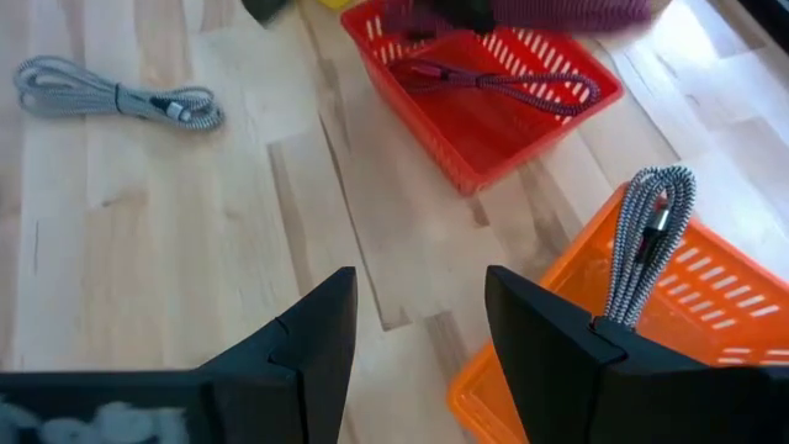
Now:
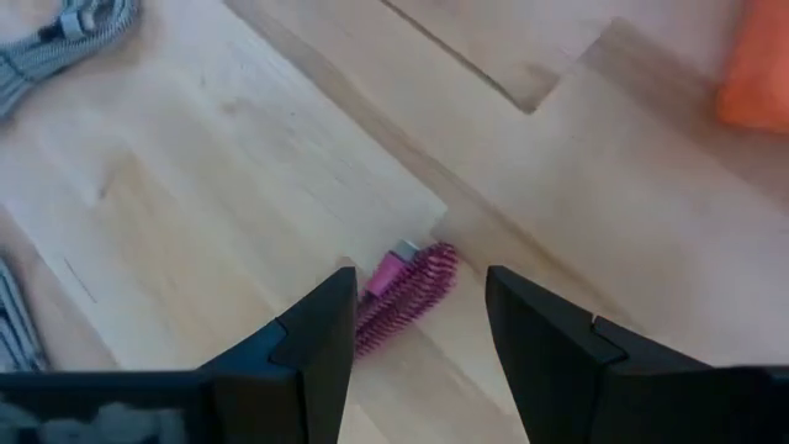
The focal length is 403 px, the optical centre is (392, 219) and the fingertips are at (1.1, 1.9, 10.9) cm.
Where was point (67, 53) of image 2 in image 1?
[157, 116]
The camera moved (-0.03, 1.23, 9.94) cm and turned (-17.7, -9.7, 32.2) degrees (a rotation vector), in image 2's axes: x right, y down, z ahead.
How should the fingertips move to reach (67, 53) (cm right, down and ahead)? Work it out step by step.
In image 1: (157, 116)
Lens distortion: small
With the camera's turn undone = (157, 116) rotated by (17.7, 9.7, -32.2) degrees = (173, 121)
Parallax in x = 173 - 67 = 106 px
Pixels from centre = 173 - 392 = -219 px
Depth = (focal length × move right - pixels from centre × move ahead) / parallax = (403 × (-0.03) - (-219) × 9.94) / 106 = (-12.09 - (-2176.86)) / 106 = 2164.77 / 106 = 20.4 cm
Right of the camera ≈ -16.7 cm
Down from the camera ≈ -8.6 cm
From the fingertips = (right, down, depth) - fingertips = (-16.7, -8.6, 20.4) - (1.1, 1.9, 10.9) = (-17.8, -10.5, 9.5) cm
Would closing now pinch that exact spot? no
